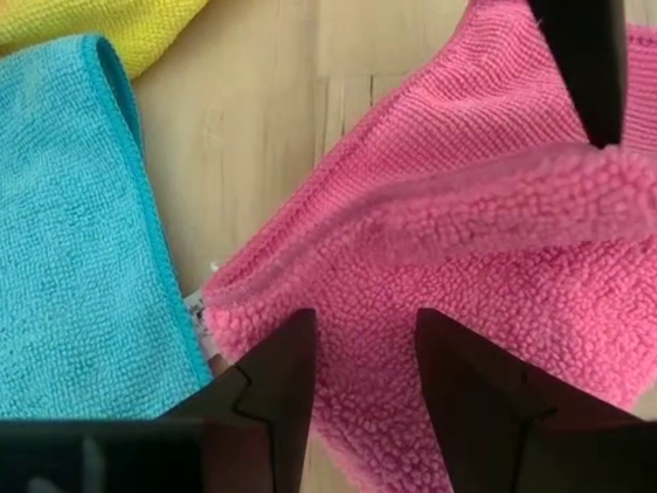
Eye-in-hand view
<question>How far is the spot at 449,67 from where the picture was taken?</question>
<answer>About 137 mm from the camera.</answer>
<question>Work out how far the spot at 535,149 is from the camera's viewpoint.</question>
<answer>Around 98 mm.</answer>
<question>What distance is the spot at 115,67 from the camera at?</question>
<answer>The depth is 159 mm.</answer>
<question>what depth is the spot at 362,336 at</question>
<answer>The spot at 362,336 sits about 111 mm away.</answer>
<question>Tell me how far into the scene the spot at 178,347 sits, measured from the camera.</question>
<answer>Depth: 129 mm.</answer>
<question>Straight-line distance, the spot at 336,126 to the spot at 178,347?</question>
<answer>About 91 mm apart.</answer>
